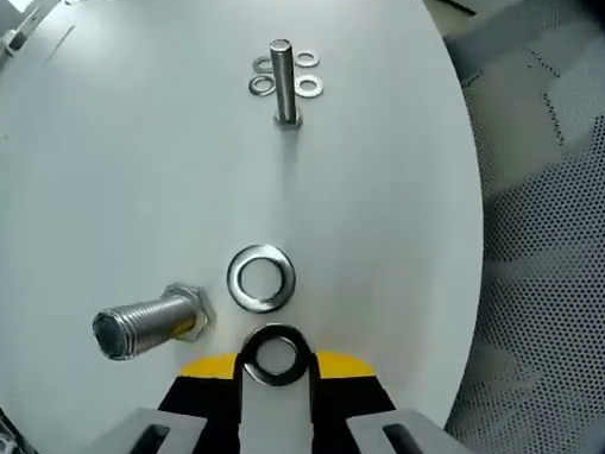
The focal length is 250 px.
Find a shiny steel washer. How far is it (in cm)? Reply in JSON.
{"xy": [252, 253], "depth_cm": 13.1}
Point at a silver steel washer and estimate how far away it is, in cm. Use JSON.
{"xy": [308, 93], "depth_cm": 13.8}
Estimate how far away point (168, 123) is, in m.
0.148
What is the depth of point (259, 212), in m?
0.134
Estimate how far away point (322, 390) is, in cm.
7.2
